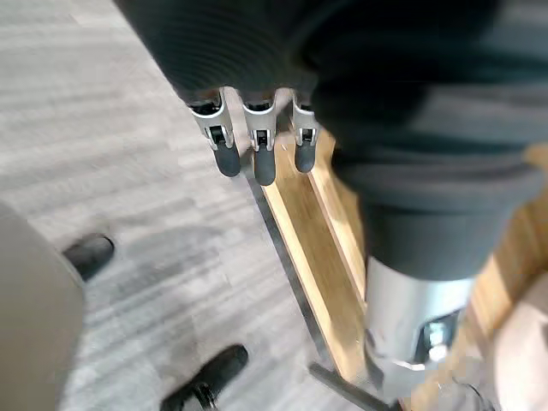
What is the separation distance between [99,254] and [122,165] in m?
0.179

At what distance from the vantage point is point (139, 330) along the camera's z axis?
48.4 cm

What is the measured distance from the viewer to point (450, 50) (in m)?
0.043

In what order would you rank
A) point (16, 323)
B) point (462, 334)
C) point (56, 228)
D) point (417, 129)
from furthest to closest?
point (56, 228), point (462, 334), point (16, 323), point (417, 129)

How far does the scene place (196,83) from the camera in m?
0.091

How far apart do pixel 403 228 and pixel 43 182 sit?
0.601 meters

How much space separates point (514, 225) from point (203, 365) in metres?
0.581

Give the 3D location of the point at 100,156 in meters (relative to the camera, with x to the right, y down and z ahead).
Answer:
(-0.350, -0.111, 0.504)

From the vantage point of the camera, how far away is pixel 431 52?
0.126ft

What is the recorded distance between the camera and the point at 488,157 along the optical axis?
0.048 metres

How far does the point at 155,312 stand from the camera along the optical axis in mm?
500

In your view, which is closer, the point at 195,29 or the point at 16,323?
the point at 195,29

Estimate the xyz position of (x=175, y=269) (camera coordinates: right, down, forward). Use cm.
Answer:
(-21.7, 11.4, 53.0)

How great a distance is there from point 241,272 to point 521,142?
589 millimetres

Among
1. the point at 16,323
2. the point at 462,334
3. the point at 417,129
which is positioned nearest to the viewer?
the point at 417,129

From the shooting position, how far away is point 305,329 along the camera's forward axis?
0.655m

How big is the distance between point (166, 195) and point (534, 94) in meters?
0.579

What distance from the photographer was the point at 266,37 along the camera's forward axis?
0.062 m

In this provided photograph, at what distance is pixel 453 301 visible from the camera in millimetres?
53

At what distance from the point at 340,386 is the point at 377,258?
0.601 meters

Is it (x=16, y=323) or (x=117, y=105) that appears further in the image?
(x=117, y=105)

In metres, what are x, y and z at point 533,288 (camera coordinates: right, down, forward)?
(0.299, 0.089, 0.304)
